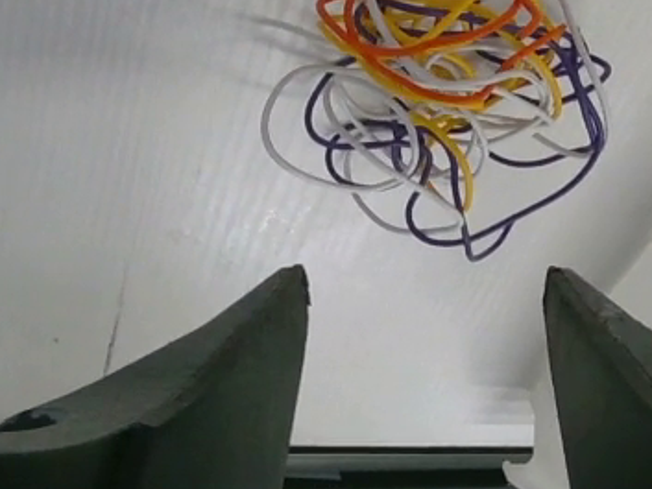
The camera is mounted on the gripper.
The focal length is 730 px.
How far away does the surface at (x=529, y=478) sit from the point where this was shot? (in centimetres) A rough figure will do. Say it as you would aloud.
Thirty-three centimetres
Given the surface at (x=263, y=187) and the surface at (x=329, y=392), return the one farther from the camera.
The surface at (x=329, y=392)
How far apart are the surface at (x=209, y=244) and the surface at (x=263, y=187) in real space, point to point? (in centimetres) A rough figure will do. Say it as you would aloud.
Three centimetres
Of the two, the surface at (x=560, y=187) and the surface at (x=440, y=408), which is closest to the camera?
The surface at (x=560, y=187)
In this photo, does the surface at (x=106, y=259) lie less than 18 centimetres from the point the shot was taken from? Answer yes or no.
No
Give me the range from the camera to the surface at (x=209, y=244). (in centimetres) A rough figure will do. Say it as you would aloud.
Twenty-five centimetres
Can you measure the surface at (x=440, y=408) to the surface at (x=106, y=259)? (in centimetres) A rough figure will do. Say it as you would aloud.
Seventeen centimetres
